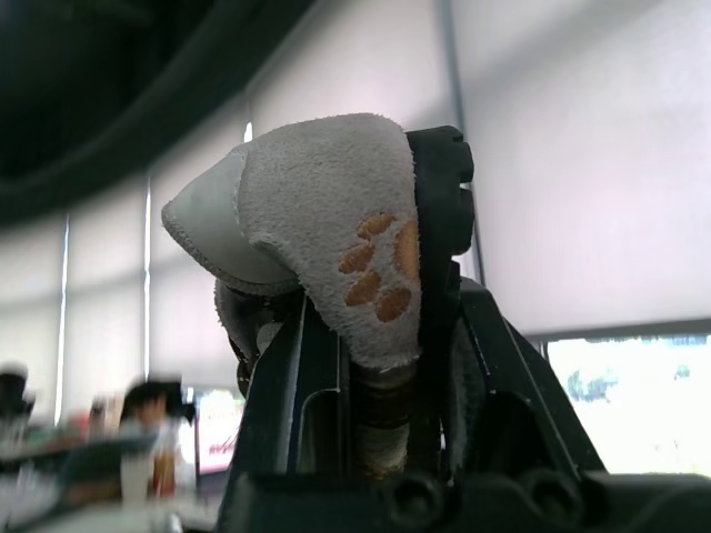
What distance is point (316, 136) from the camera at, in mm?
76 millimeters
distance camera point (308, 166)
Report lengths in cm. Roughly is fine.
7 centimeters
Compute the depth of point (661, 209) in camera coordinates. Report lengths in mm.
917 millimeters
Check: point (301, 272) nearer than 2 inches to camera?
no
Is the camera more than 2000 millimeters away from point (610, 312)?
no
